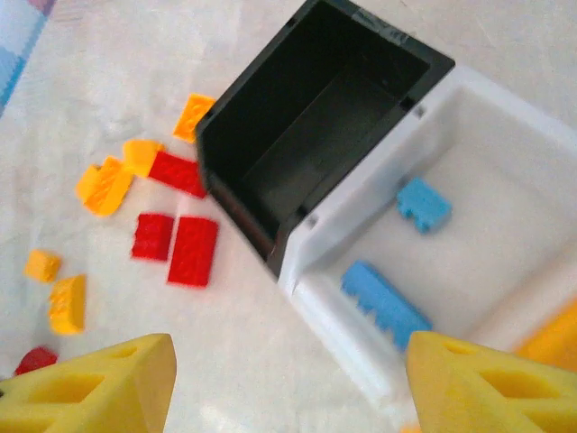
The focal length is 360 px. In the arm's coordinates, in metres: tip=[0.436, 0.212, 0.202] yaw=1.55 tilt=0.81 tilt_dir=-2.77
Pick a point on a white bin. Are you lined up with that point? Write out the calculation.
White bin: at (335, 236)
Spot straight below the gripper: (378, 331)
Error right in the image ≈ -0.020 m
Error up in the image ≈ 0.062 m
Image right, in the arm's axes = (cos(yaw), sin(yaw)) = (cos(1.55), sin(1.55)) = (0.021, 1.000)
Image up, in the arm's axes = (-sin(yaw), cos(yaw)) = (-1.000, 0.021)
Move = error right · image right + error up · image up = -0.020 · (0.021, 1.000) + 0.062 · (-1.000, 0.021) = (-0.062, -0.019) m
Target = tip + move = (0.436, 0.212) + (-0.062, -0.019) = (0.374, 0.193) m
Distance to move = √((-0.062)² + (-0.019)²) = 0.065 m
Lined up (within 0.02 m)? 0.065 ≥ 0.02, so no
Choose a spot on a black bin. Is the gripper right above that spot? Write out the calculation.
Black bin: at (315, 117)
Spot straight below the gripper: (378, 331)
Error right in the image ≈ -0.045 m
Error up in the image ≈ 0.184 m
Image right, in the arm's axes = (cos(yaw), sin(yaw)) = (cos(1.55), sin(1.55)) = (0.021, 1.000)
Image up, in the arm's axes = (-sin(yaw), cos(yaw)) = (-1.000, 0.021)
Move = error right · image right + error up · image up = -0.045 · (0.021, 1.000) + 0.184 · (-1.000, 0.021) = (-0.185, -0.041) m
Target = tip + move = (0.436, 0.212) + (-0.185, -0.041) = (0.251, 0.171) m
Distance to move = √((-0.185)² + (-0.041)²) = 0.189 m
Lined up (within 0.02 m)? 0.189 ≥ 0.02, so no
